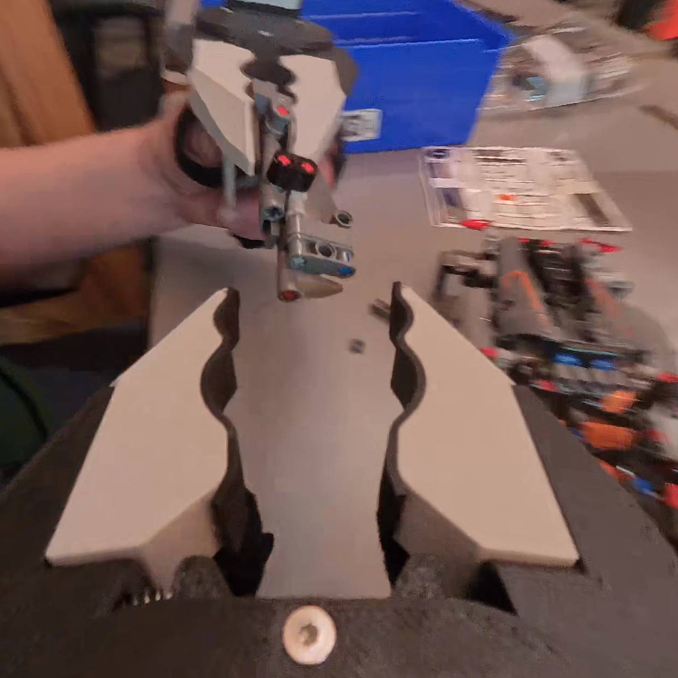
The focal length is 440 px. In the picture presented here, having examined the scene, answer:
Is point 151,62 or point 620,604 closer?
point 620,604

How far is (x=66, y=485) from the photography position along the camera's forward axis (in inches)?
2.68

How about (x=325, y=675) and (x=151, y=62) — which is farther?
(x=151, y=62)

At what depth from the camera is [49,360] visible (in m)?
0.355

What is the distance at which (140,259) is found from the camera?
2.374 ft

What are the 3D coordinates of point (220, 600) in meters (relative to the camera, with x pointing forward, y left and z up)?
(0.053, 0.014, -0.031)

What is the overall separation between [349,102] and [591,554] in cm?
43.4

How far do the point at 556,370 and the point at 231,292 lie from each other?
157mm

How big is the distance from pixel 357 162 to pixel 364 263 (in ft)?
0.535

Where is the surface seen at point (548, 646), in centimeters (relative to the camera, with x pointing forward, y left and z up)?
(5.1, -2.3, -3.4)

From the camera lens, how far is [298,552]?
0.677 feet

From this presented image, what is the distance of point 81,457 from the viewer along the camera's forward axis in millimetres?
73

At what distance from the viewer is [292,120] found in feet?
0.506

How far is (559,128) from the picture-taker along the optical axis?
51.5 centimetres

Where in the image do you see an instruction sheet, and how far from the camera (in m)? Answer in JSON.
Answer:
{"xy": [515, 189], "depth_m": 0.423}

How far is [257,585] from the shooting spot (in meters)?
0.196

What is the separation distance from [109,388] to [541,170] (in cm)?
47.2
